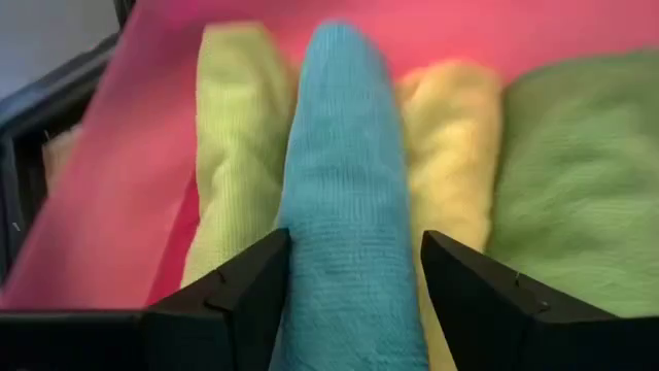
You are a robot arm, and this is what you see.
Before grasping the teal towel at (x=351, y=328), what lateral and vertical alignment move is needed (centimetres)?
Left: 0.5 centimetres; down: 1.0 centimetres.
